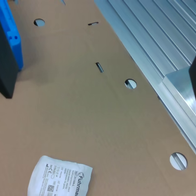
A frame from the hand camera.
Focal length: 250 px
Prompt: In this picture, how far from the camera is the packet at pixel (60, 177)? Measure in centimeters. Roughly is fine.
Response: Around 37 cm

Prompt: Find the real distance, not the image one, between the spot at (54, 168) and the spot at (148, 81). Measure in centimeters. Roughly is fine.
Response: Around 27 cm

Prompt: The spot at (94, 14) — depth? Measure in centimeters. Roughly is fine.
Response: Around 61 cm

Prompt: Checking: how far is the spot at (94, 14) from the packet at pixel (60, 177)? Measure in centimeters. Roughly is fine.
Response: Around 40 cm

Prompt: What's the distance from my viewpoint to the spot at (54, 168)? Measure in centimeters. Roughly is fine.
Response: Around 37 cm

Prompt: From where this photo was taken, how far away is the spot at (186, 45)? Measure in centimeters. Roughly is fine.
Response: Around 60 cm

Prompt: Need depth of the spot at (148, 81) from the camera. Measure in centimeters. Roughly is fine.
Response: Around 53 cm

